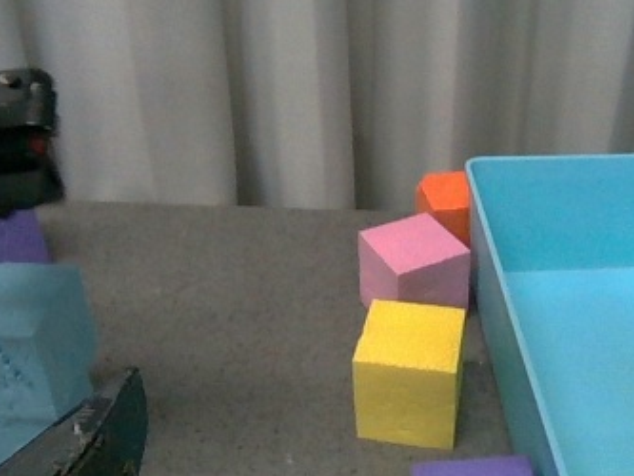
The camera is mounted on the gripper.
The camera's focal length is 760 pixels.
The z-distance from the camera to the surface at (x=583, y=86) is 25 inches.
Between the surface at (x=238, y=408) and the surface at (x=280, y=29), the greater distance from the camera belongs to the surface at (x=280, y=29).
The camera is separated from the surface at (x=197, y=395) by 20 inches.
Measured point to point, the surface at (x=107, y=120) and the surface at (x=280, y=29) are 7 inches apart.
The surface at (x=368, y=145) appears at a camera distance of 28 inches.
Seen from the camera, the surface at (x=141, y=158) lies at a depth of 28 inches.
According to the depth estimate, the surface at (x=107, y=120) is 28 inches from the camera.
